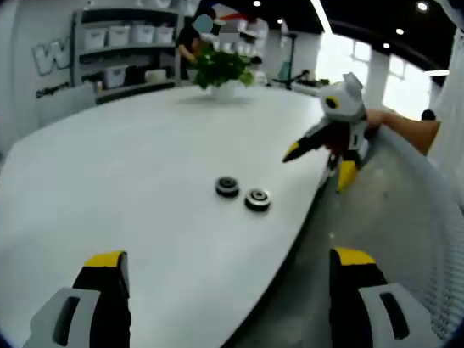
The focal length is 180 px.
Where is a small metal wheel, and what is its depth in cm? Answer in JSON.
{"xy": [226, 184], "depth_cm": 31.0}
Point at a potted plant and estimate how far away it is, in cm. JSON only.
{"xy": [220, 70], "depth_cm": 78.5}
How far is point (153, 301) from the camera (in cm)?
15.2
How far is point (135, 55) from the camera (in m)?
2.092
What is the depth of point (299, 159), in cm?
44.6
